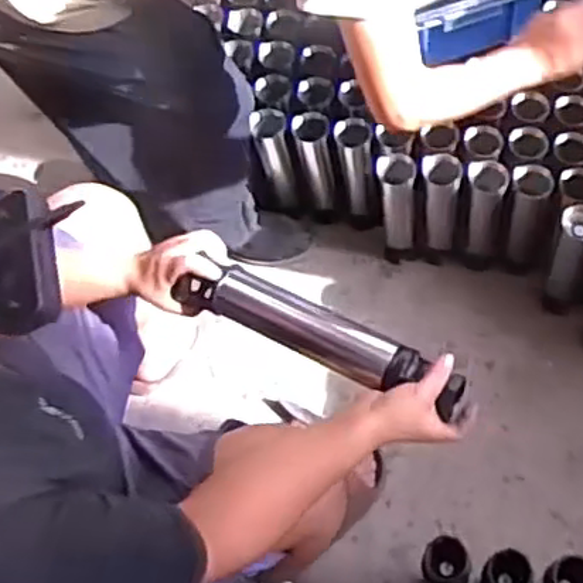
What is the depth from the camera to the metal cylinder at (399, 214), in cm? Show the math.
Edges: (397, 153), (397, 261)
Actual size across the line of sight ~ 19.5 cm
Size in pixels = 261 - 153 = 108 px
Focal length ~ 830 px
Depth = focal length * actual size / size in pixels = 830 * 19.5 / 108 = 149.9 cm
